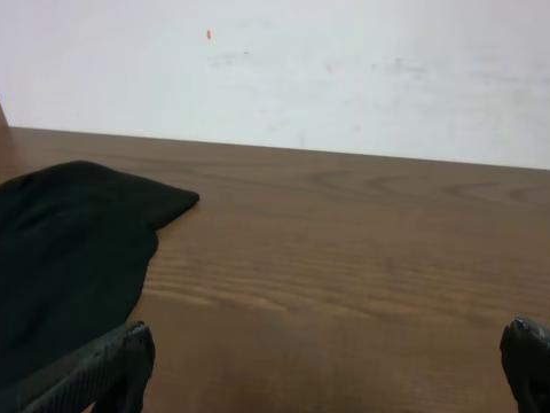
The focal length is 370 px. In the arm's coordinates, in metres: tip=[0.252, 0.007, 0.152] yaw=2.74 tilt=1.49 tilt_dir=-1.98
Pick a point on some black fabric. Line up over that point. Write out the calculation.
Black fabric: pixel (60, 242)
Spot straight below the gripper: below the picture
Gap right in the picture ≈ -0.253 m
Gap up in the picture ≈ 0.230 m
Picture right, in the arm's axes = (cos(yaw), sin(yaw)) = (cos(2.74), sin(2.74)) = (-0.920, 0.391)
Picture up, in the arm's axes = (-sin(yaw), cos(yaw)) = (-0.391, -0.920)
Move = gap right × picture right + gap up × picture up = -0.253 × (-0.920, 0.391) + 0.230 × (-0.391, -0.920) = (0.143, -0.311) m
New position = tip + move = (0.252, 0.007) + (0.143, -0.311) = (0.395, -0.304) m
Length of the move = √(0.143² + (-0.311)²) = 0.342 m
Lined up before moving (within 0.02 m)? 0.342 ≥ 0.02, so no
